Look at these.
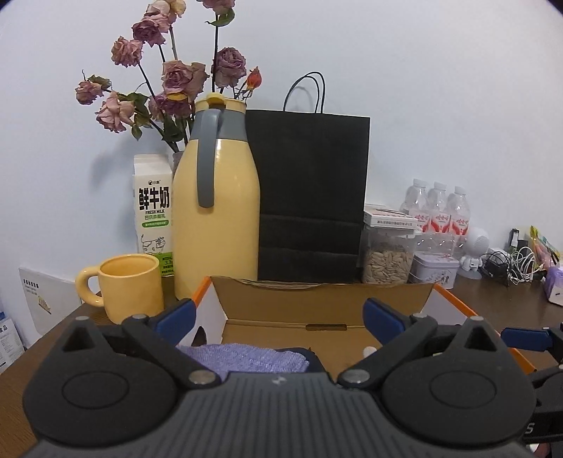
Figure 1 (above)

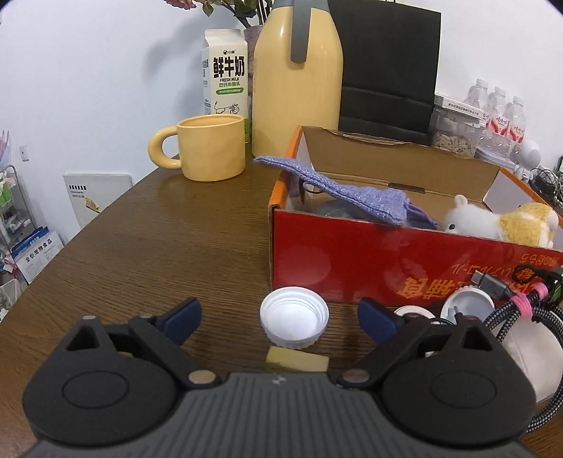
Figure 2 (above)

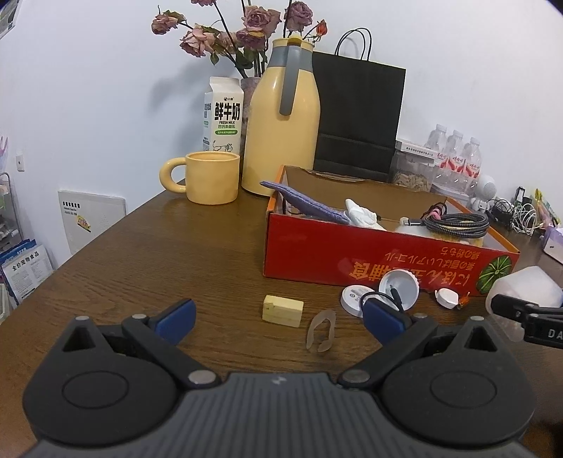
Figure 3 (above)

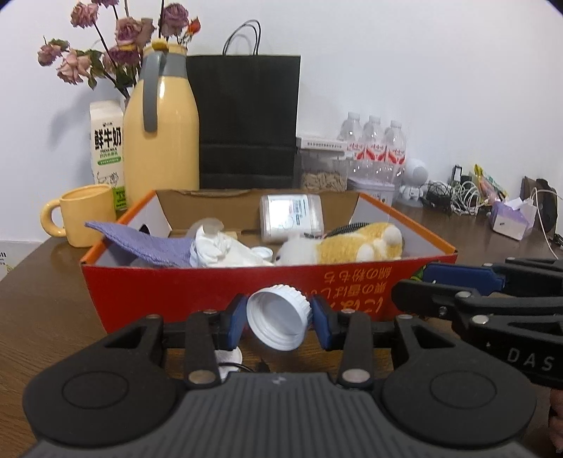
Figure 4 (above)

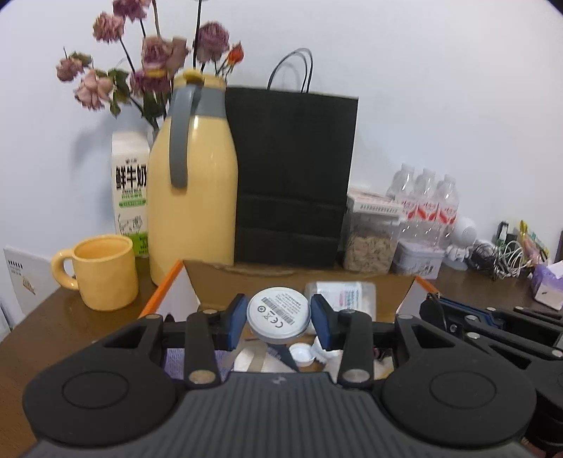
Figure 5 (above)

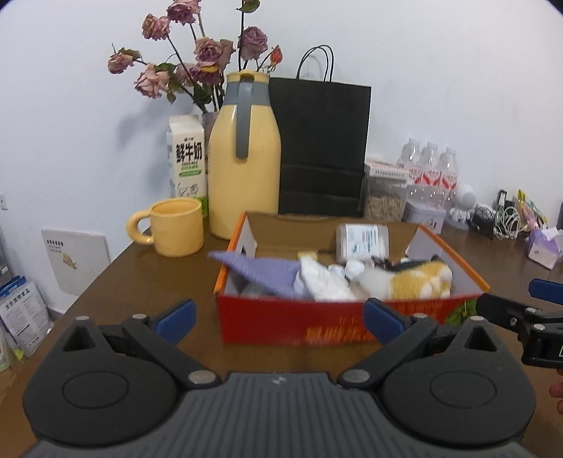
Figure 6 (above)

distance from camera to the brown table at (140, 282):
0.35 m
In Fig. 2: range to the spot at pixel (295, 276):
0.17 m
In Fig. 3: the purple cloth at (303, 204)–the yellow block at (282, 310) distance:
0.10 m
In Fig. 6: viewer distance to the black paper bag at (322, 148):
0.56 m
